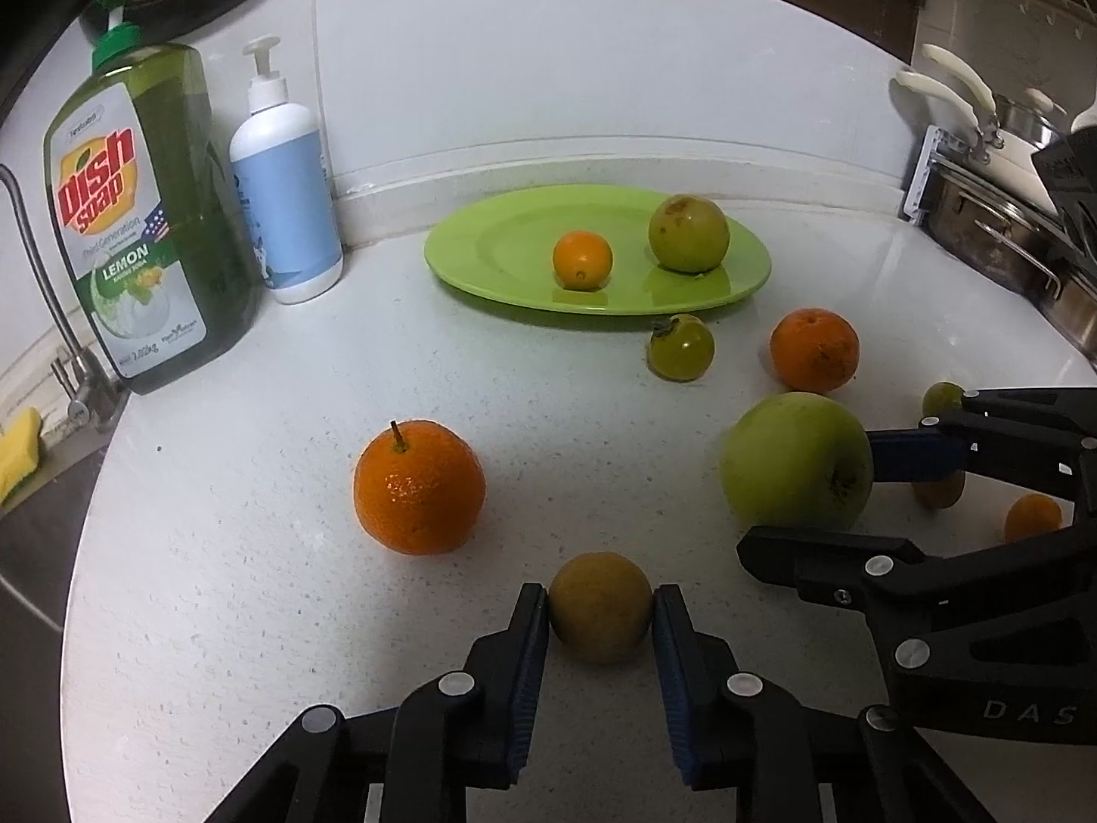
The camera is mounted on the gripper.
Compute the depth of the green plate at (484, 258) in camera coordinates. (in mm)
254
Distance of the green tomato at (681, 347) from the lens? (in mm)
184
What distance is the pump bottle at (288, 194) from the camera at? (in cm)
18.7
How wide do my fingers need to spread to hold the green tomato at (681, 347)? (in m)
0.028
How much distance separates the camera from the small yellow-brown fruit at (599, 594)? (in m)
0.108
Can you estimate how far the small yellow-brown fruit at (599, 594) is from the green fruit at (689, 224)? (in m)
0.213
